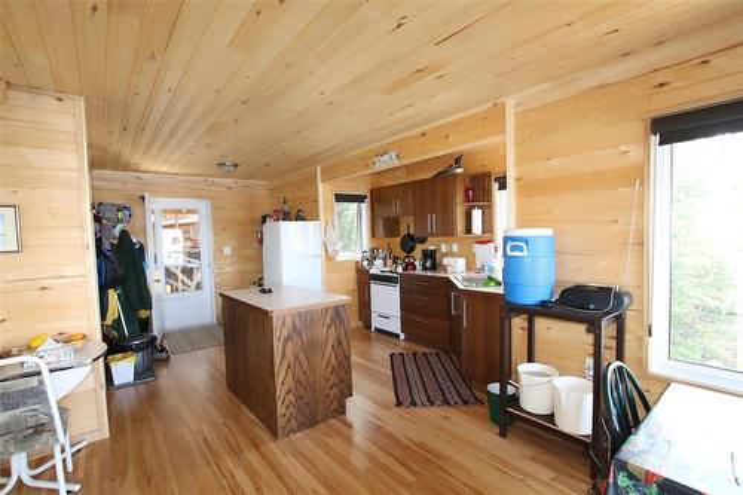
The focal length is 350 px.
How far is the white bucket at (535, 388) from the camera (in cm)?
227.5
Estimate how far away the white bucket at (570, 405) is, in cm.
208.0
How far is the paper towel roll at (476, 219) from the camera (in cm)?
437.1
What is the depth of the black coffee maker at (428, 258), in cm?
484.8
